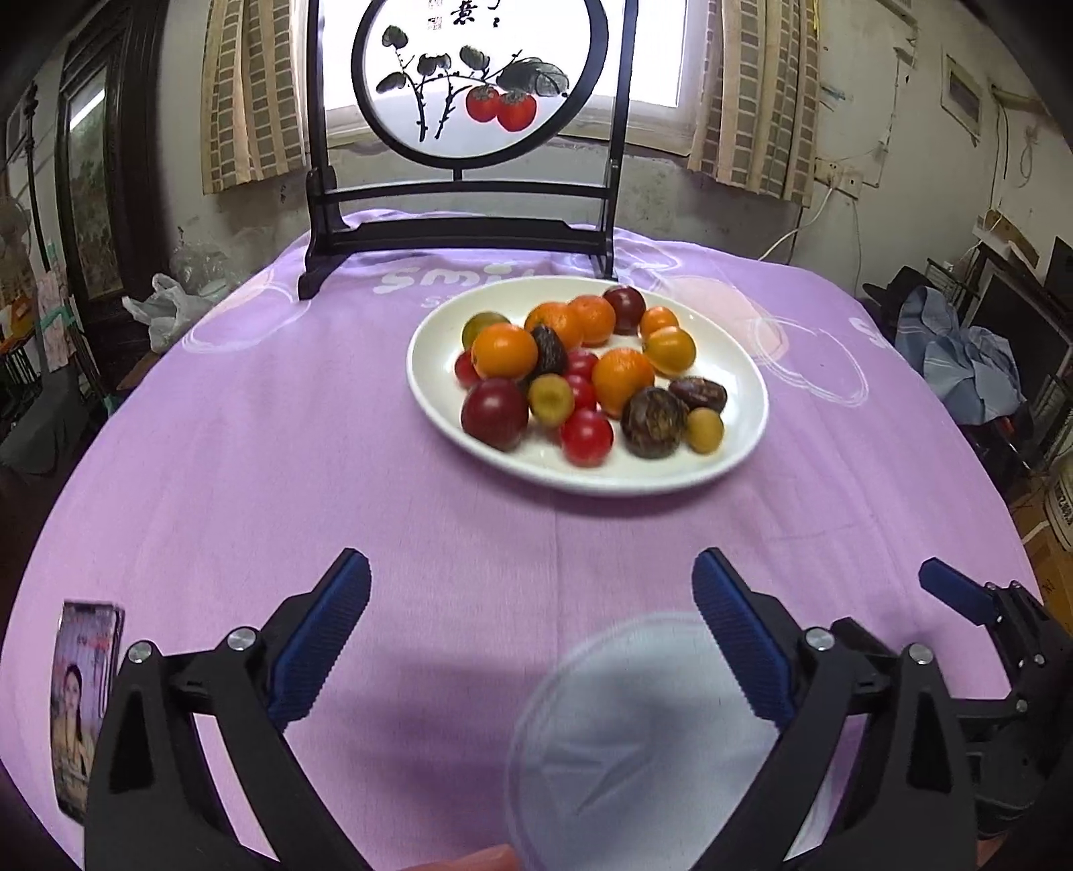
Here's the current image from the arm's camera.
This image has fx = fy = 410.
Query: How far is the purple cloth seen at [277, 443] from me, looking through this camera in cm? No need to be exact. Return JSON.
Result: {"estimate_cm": 24}
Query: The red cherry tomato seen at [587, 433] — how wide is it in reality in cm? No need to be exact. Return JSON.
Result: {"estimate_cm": 3}
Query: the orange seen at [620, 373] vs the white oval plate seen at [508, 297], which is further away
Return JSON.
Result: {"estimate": "white oval plate"}
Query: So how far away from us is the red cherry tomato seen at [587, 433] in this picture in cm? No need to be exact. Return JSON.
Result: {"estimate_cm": 22}
